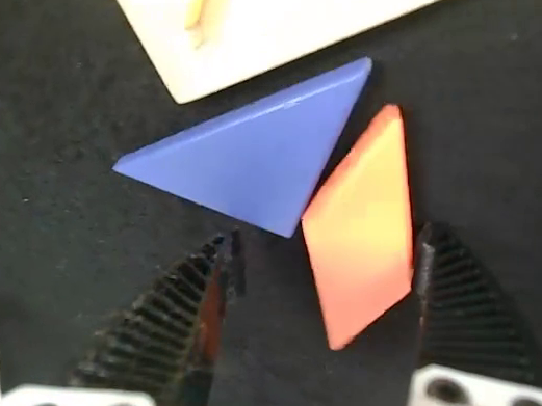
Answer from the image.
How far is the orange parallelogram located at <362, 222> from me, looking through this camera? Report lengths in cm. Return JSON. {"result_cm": 11.5}
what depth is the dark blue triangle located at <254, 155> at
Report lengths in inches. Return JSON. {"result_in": 4.3}
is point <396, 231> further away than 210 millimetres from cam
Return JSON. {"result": false}
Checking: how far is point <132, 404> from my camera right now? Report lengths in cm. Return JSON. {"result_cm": 7.7}
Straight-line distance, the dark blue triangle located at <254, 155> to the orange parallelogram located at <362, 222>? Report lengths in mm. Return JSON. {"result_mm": 31}
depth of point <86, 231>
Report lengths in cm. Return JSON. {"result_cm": 14.2}
